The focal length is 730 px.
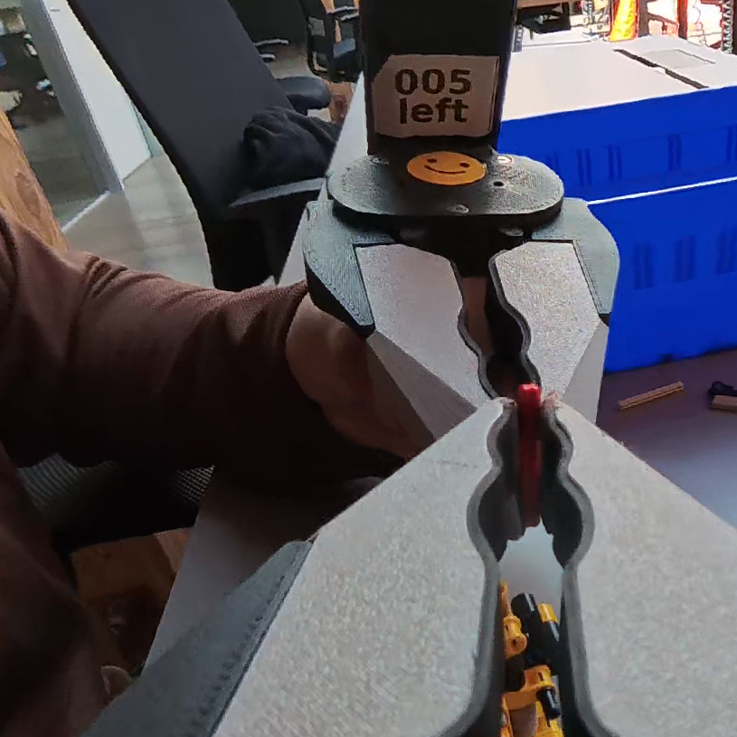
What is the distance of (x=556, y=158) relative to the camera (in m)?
0.541

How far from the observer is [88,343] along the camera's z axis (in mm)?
395

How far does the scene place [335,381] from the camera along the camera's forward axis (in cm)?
29.4

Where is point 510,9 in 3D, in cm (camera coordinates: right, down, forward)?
(4.5, -10.3, 22.6)

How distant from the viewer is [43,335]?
1.299ft

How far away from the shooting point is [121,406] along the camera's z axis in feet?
1.274

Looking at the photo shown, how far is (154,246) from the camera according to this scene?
3.767 m

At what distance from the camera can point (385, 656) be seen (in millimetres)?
77

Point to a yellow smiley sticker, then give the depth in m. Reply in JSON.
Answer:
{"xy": [452, 168], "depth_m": 0.250}

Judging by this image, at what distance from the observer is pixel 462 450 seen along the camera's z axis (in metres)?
0.114
